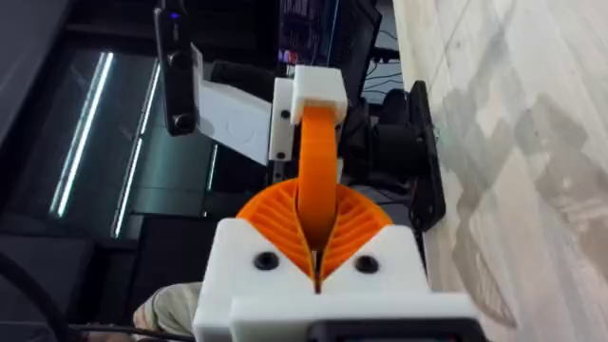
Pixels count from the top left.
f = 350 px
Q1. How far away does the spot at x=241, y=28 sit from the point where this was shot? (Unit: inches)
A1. 121.2

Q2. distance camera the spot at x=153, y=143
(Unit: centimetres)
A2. 315.1

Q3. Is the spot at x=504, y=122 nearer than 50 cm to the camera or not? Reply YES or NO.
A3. YES.

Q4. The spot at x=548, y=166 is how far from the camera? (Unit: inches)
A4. 9.4

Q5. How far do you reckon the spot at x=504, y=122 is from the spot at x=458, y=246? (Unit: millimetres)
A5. 133

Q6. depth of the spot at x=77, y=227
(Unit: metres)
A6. 2.675

